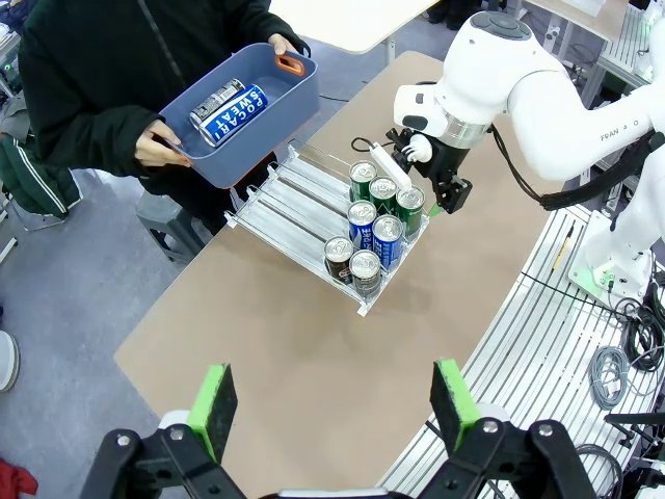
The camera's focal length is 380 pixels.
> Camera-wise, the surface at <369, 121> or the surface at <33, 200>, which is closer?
surface at <369, 121>
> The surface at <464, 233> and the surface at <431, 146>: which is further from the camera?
surface at <464, 233>
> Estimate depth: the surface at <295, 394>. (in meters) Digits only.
0.664
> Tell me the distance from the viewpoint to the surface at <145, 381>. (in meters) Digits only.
0.700
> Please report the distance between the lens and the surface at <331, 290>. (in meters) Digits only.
0.743
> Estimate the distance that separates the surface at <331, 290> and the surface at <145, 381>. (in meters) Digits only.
0.448
